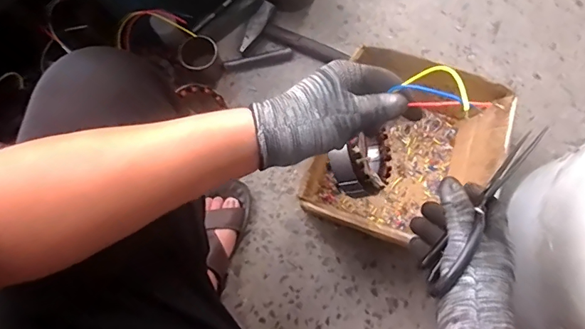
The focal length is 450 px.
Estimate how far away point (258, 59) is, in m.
0.919
